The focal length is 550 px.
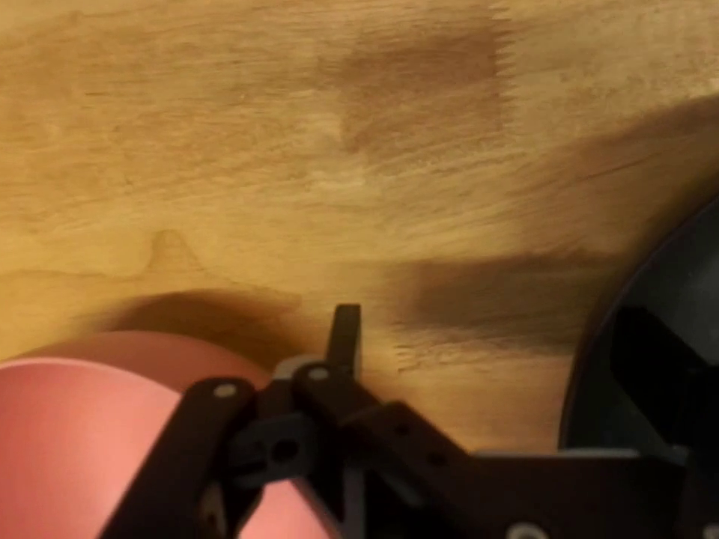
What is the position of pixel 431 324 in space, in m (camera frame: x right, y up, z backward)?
(0.027, -0.021, -0.206)

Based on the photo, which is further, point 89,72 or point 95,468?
point 95,468

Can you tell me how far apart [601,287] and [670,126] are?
0.056 meters

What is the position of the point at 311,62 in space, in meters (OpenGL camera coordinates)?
(-0.016, 0.070, -0.187)

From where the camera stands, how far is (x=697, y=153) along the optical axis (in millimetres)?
164

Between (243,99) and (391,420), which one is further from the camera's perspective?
(243,99)

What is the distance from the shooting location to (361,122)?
189mm

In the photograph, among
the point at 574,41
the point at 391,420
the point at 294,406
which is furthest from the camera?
the point at 574,41

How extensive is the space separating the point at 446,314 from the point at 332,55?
9.9 cm

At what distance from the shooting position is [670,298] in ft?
0.565

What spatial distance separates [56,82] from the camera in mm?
214

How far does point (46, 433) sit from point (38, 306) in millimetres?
57

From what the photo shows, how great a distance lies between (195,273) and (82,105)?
0.076 metres

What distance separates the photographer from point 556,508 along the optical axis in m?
0.081

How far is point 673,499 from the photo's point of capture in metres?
0.083

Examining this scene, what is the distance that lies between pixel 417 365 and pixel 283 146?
0.318 ft

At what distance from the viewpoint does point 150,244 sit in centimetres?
22.7

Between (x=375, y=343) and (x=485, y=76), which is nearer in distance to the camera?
(x=485, y=76)

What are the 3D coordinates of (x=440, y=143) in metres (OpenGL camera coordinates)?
(0.027, 0.043, -0.184)

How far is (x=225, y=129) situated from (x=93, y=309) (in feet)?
0.346

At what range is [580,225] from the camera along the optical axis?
0.592 ft

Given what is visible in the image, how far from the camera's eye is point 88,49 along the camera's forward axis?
0.207 m

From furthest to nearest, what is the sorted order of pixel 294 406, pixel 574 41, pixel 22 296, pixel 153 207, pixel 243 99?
1. pixel 22 296
2. pixel 153 207
3. pixel 243 99
4. pixel 574 41
5. pixel 294 406
